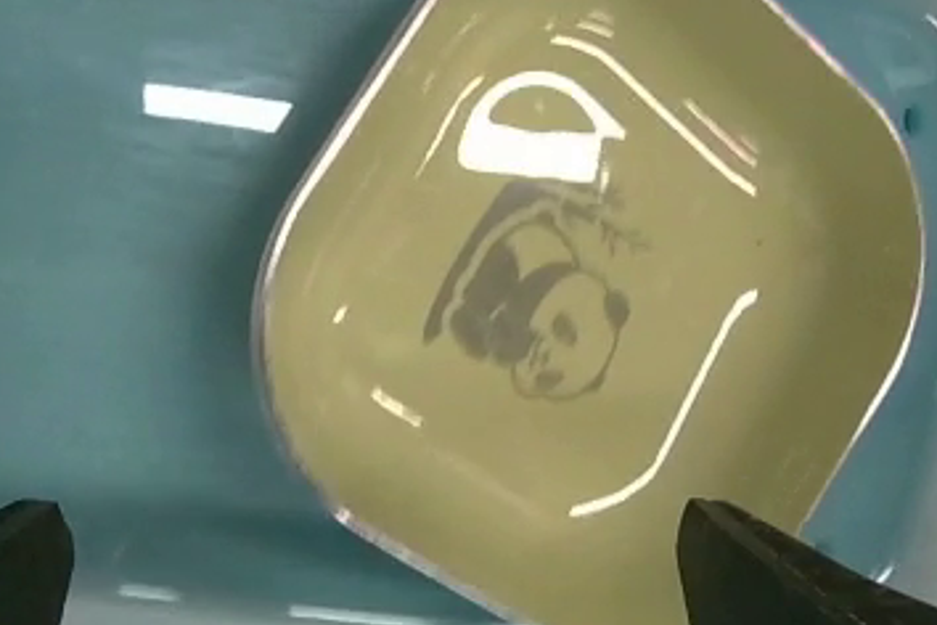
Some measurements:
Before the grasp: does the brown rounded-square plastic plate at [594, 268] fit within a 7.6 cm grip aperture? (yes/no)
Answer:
no
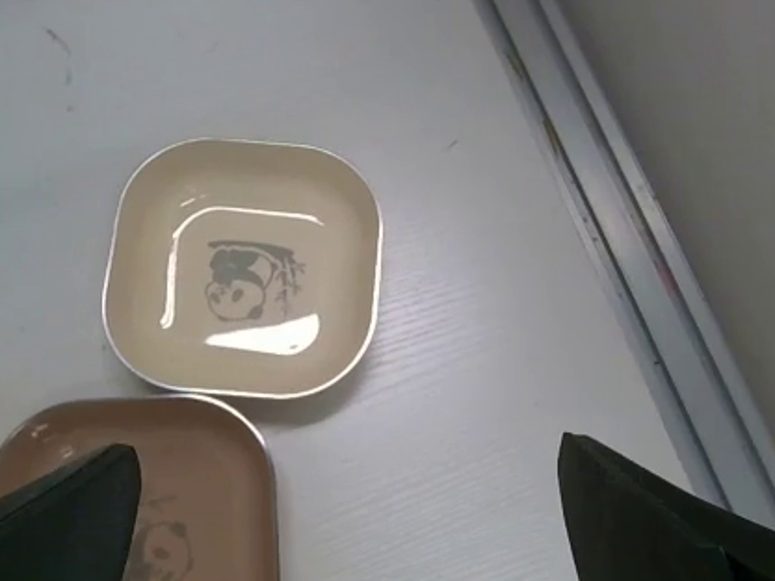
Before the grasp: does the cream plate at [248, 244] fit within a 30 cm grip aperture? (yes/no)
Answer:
yes
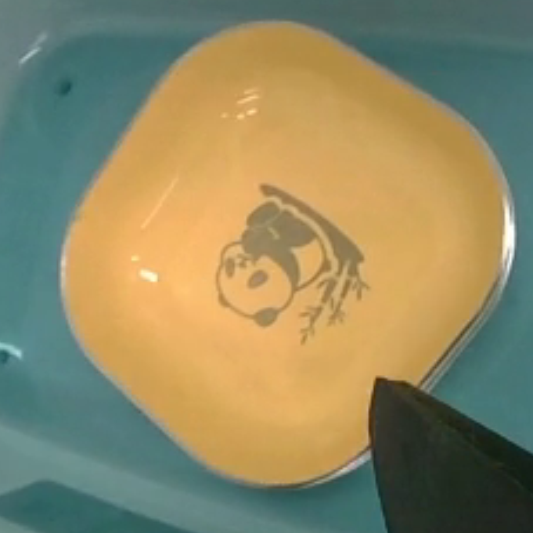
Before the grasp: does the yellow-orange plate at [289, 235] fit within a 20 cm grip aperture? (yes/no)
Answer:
yes
